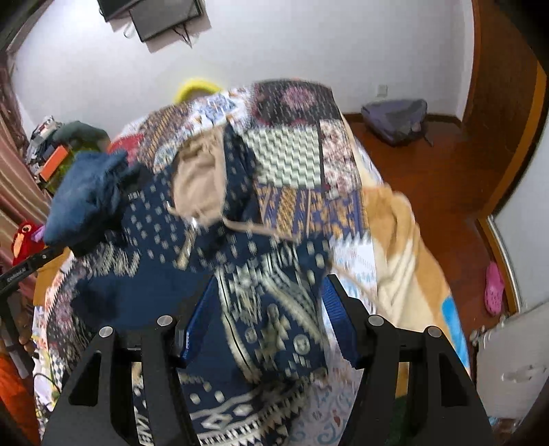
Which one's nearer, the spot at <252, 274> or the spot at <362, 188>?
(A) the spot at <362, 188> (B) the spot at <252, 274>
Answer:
B
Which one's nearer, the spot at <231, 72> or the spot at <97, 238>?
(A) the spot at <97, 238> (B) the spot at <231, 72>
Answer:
A
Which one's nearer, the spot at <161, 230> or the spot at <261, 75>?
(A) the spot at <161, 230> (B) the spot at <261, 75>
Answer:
A
